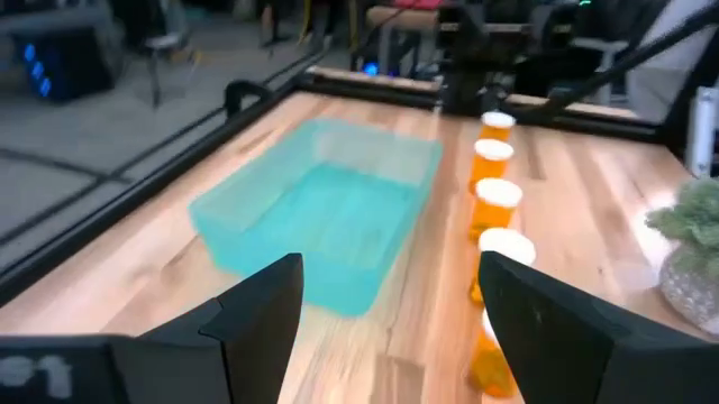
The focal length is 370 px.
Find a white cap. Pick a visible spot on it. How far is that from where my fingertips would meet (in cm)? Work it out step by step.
Where the fingertips would meet: pixel (396, 270), depth ≈ 11.0 cm
White cap: pixel (495, 190), depth ≈ 38.3 cm
Ahead = object depth - fingertip depth = 38.3 - 11.0 = 27.3 cm
Right of the fingertips ≈ 13.1 cm
Down from the fingertips ≈ -3.6 cm
Distance = √(ahead² + right² + down²) = √(27.3² + 13.1² + (-3.6)²) = 30.5 cm
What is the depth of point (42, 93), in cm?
272.2
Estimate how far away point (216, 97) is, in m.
2.969
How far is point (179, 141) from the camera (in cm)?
230.6
